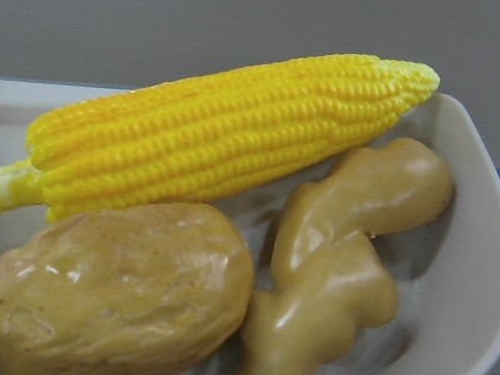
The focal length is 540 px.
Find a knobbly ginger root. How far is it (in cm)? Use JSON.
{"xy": [333, 290], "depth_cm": 17.9}
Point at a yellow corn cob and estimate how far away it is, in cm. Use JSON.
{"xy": [211, 137], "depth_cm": 19.3}
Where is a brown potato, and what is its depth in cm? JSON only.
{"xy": [115, 299], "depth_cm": 15.0}
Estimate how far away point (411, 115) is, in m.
0.233
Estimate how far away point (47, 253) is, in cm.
15.8
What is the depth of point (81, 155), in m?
0.186
